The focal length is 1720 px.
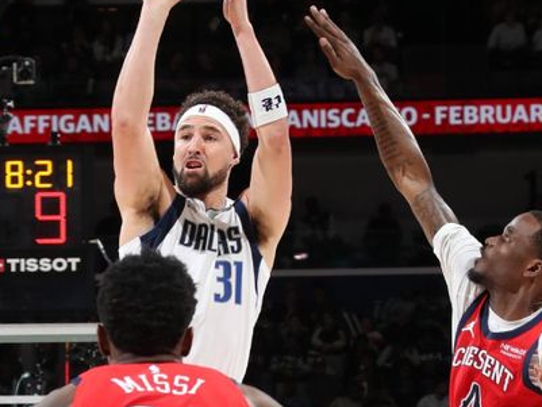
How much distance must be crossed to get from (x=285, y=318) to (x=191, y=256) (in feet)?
43.3

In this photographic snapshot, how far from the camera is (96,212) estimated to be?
2040 centimetres

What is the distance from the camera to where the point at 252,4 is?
21.3 m

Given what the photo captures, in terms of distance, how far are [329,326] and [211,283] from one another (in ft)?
42.7

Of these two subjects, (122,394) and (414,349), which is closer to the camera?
(122,394)

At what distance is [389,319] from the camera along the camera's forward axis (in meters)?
19.4

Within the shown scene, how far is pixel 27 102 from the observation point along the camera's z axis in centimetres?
1890

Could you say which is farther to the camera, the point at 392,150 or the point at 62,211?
the point at 62,211

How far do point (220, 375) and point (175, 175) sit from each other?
2120 millimetres

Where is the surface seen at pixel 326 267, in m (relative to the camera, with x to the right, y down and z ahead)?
(0.64, 0.73, 19.85)

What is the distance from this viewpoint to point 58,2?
22035 millimetres

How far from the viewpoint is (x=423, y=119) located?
19042mm

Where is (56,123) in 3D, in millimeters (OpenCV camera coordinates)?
(-2357, -874, 18834)

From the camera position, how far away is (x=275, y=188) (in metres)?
6.03

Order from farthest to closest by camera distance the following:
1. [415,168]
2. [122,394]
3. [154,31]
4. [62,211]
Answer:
[62,211] → [415,168] → [154,31] → [122,394]

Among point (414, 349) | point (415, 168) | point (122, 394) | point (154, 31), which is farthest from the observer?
point (414, 349)

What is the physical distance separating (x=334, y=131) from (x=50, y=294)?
28.2 ft

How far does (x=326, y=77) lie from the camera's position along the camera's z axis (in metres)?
19.2

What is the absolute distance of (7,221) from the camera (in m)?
10.7

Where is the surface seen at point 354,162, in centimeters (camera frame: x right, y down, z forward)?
(111, -54, 2282)

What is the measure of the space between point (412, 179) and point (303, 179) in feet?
52.6

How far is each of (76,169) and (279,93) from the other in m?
4.67

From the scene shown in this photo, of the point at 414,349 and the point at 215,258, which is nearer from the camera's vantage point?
the point at 215,258
